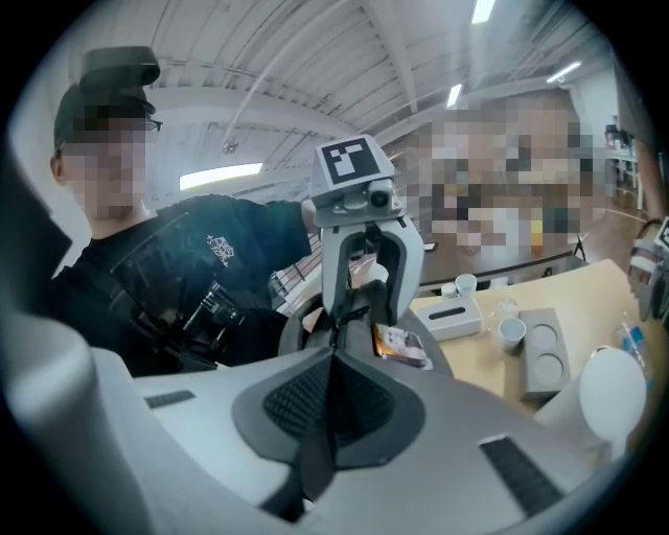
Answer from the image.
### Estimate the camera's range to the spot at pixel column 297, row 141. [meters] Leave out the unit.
2.707

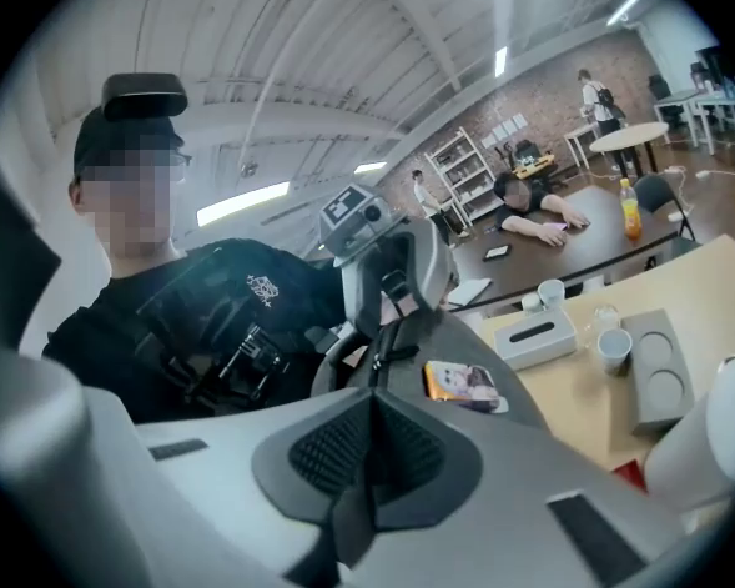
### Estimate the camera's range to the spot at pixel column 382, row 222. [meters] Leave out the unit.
0.201

